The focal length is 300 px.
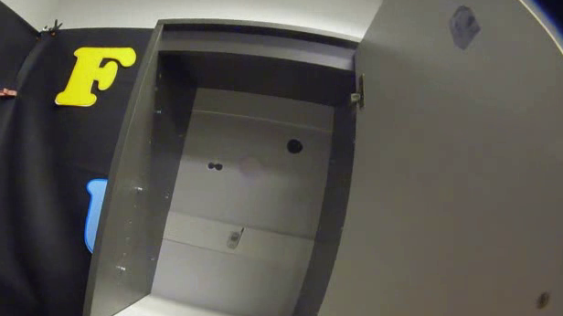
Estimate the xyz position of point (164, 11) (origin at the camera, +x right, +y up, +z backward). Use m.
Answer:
(-0.405, 0.705, -0.999)

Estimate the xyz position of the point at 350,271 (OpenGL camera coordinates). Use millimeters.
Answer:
(97, -154, -342)

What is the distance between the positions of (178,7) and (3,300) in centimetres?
143.6

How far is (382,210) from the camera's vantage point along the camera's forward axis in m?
0.31

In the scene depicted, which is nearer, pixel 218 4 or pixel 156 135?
pixel 156 135

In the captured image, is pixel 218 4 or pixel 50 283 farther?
pixel 218 4

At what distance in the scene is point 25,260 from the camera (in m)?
0.58

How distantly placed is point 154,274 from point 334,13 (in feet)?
4.65

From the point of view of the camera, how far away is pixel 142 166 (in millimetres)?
440

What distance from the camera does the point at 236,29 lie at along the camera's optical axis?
1.480 feet

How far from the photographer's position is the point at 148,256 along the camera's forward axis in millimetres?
516

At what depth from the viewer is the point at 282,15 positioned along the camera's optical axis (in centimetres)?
112.3

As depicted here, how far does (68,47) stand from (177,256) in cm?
94.6

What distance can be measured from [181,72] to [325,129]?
35.4 centimetres

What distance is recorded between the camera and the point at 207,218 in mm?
616

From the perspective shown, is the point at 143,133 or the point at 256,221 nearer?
the point at 143,133

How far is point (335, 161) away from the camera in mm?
601
